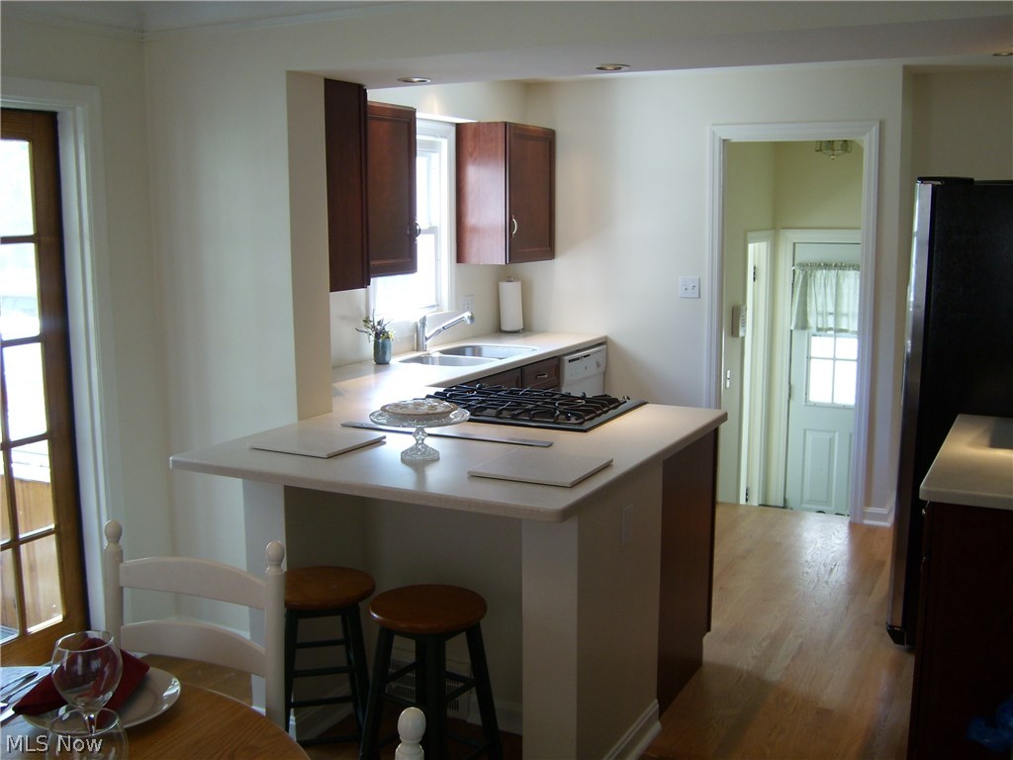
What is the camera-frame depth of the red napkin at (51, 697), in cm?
187.3
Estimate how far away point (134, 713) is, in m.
1.867
